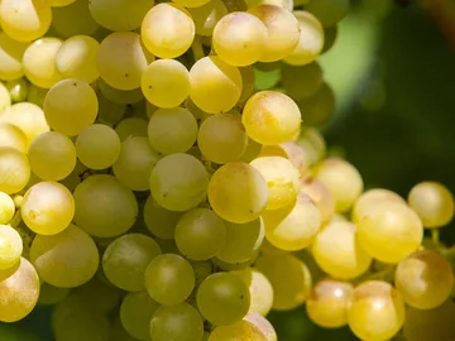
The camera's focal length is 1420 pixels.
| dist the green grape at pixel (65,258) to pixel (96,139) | 0.029 m |
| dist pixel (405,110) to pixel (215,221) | 0.157 m |
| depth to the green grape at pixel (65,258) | 0.330 m |
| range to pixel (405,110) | 0.466 m |
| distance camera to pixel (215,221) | 0.330 m |
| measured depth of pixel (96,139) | 0.335 m |
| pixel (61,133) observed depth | 0.340 m |
